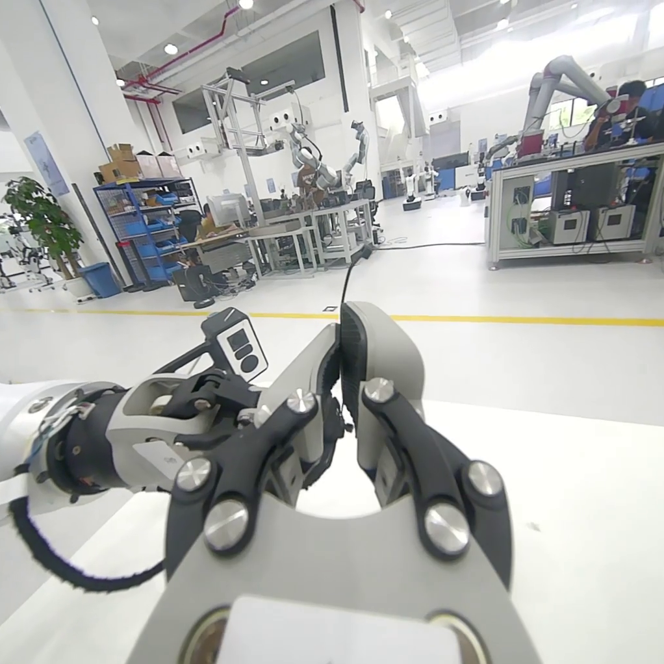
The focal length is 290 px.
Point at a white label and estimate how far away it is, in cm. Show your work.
Position in the image: (275, 642)
Edges: (223, 640), (456, 640)
Size in pixels = 456 - 223 = 233 px
Actual size ≈ 3.4 cm
Depth = focal length × actual size / size in pixels = 290 × 3.4 / 233 = 4.2 cm
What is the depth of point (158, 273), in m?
4.604
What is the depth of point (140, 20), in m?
4.416
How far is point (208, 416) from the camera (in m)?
0.163
